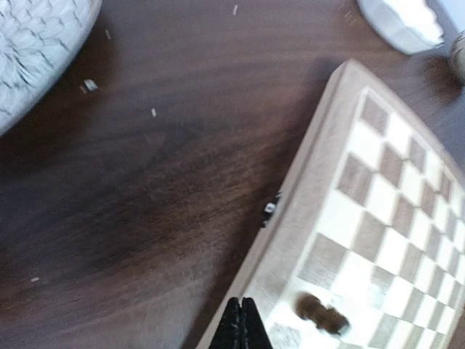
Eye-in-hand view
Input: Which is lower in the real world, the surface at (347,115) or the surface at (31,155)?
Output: the surface at (31,155)
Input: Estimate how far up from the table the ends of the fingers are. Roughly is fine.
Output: 6 cm
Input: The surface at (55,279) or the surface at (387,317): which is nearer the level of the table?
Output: the surface at (55,279)
